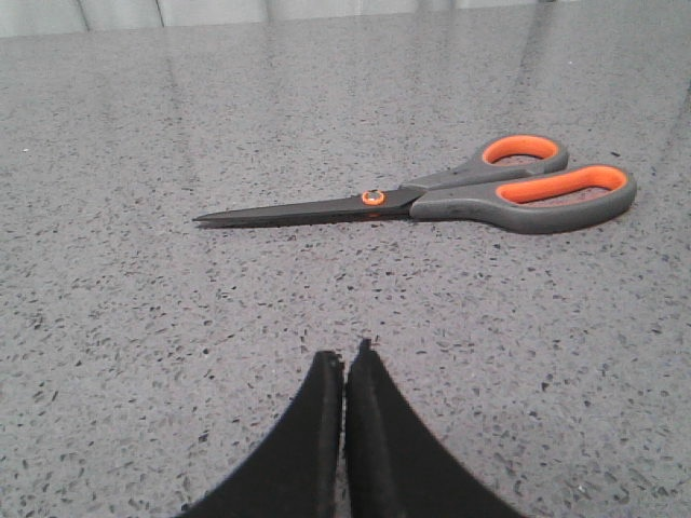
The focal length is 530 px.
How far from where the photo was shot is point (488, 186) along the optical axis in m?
0.252

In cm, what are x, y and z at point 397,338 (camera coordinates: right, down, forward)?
(1.8, 3.5, 18.5)

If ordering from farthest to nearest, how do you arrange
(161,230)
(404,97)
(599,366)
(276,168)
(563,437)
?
1. (404,97)
2. (276,168)
3. (161,230)
4. (599,366)
5. (563,437)

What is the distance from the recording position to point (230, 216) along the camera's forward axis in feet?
0.805

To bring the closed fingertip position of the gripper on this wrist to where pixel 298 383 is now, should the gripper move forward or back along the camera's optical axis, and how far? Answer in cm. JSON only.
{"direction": "forward", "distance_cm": 5.4}

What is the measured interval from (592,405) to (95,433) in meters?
0.147

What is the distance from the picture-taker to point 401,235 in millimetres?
238

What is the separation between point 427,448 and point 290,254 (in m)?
0.157

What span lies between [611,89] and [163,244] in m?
0.320

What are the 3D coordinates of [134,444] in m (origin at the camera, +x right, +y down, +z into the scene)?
(-0.061, 0.059, 0.155)

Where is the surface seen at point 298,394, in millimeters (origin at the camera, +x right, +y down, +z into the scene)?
(-8, 27, 92)

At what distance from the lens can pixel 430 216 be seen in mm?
246

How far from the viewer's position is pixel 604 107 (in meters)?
0.350

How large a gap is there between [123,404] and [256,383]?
41mm

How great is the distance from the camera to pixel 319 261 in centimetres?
22.3

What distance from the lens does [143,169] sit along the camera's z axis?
29.7 cm

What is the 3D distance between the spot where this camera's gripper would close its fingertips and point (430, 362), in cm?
6.7

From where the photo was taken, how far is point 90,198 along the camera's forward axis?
0.272m

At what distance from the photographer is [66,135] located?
0.338 meters

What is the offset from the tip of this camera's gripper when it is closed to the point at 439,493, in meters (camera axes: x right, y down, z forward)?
(0.012, -0.002, -0.050)

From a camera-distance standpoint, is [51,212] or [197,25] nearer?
[51,212]

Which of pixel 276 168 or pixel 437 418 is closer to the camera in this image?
pixel 437 418

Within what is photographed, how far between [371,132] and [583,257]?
0.156m

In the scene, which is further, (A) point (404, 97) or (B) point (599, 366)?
(A) point (404, 97)

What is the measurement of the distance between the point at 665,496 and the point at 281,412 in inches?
4.14

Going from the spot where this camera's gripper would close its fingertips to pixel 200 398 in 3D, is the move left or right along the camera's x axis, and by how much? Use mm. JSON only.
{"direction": "left", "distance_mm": 45}

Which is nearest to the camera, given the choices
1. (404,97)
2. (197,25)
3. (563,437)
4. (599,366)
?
(563,437)
